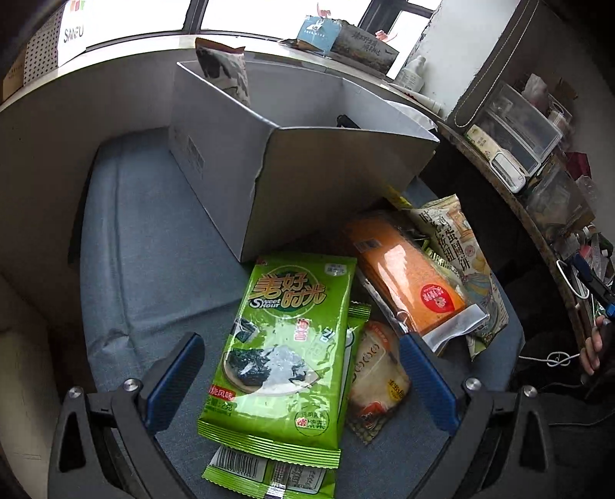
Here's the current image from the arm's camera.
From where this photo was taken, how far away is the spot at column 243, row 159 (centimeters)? 13.2 centimeters
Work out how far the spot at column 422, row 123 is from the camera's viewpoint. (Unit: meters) 0.347 meters
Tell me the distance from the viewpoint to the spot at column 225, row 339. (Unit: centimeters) 15.7 centimeters
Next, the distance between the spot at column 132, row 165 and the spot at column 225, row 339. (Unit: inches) 9.5 inches
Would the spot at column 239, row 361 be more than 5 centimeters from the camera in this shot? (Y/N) Y
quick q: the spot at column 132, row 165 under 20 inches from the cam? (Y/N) Y
